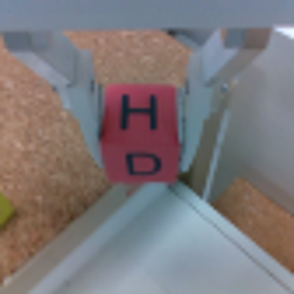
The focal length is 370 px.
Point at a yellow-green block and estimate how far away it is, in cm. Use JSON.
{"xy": [5, 208], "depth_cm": 23.3}
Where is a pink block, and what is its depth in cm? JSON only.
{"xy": [141, 138], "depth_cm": 17.2}
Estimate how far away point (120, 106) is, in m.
0.180
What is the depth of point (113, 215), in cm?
31.1
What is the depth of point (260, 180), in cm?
47.6
